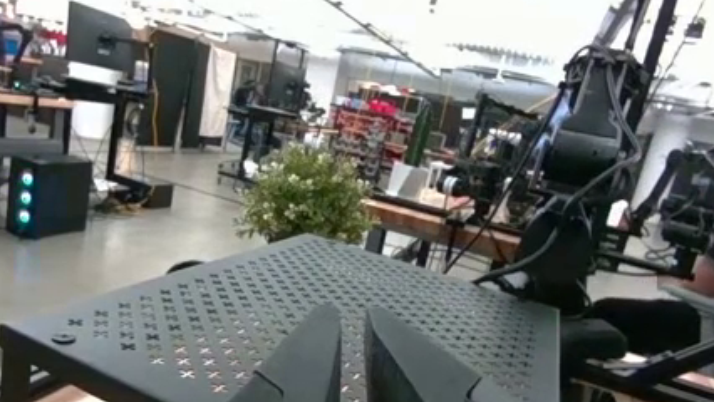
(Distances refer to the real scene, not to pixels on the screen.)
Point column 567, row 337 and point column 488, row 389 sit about 0.485 m from each other.
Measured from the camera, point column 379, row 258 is 0.488 m away.
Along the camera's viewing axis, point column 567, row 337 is 0.511 m out.
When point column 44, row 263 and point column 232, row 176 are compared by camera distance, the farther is point column 232, row 176.
